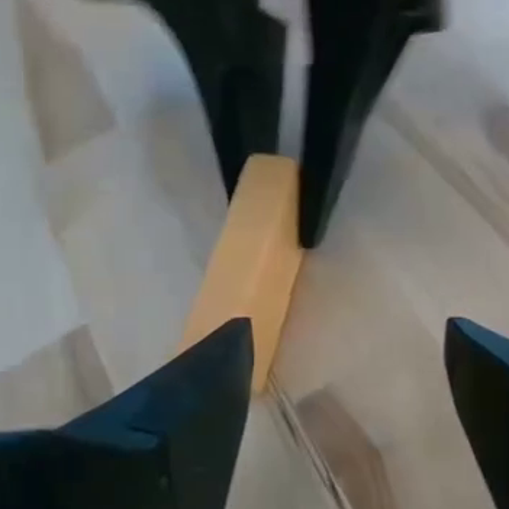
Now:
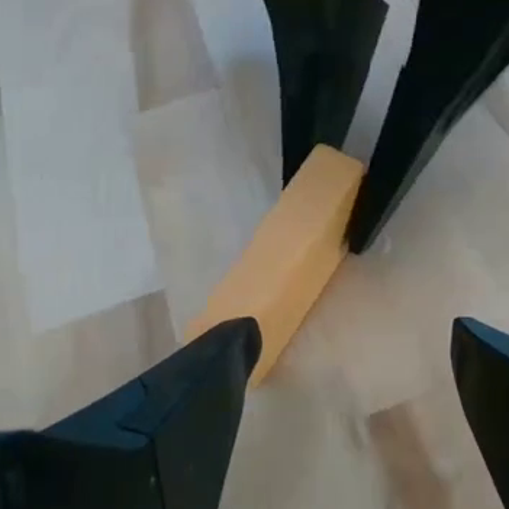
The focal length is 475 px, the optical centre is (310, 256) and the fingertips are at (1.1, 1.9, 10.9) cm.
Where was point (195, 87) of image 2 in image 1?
[100, 128]
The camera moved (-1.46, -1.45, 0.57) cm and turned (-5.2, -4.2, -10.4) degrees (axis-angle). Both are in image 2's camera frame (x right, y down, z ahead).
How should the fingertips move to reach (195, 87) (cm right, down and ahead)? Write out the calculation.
In image 1: (100, 128)
Lens distortion: small
Corrected for the turn = (100, 128) rotated by (5.2, 4.2, 10.4) degrees = (164, 52)
Shift in y = 52 - 87 = -35 px
Pixels from centre = 52 - 256 = -204 px
Depth = (focal length · move down - pixels from centre · move ahead) / shift = (475 · (-1.45) - (-204) · 0.57) / (-35) = (-688.75 - (-116.28)) / (-35) = -572.47 / (-35) = 16.4 cm
Right of the camera = (x - centre x) · depth / focal length = (195 - 310) · 16.4 / 475 = -4.0 cm
Down from the camera = (y - centre y) · depth / focal length = (87 - 256) · 16.4 / 475 = -5.8 cm
Offset = (right, down, depth) - fingertips = (-4.0, -5.8, 16.4) - (1.1, 1.9, 10.9) = (-5.1, -7.7, 5.5) cm
Between the fingers? no
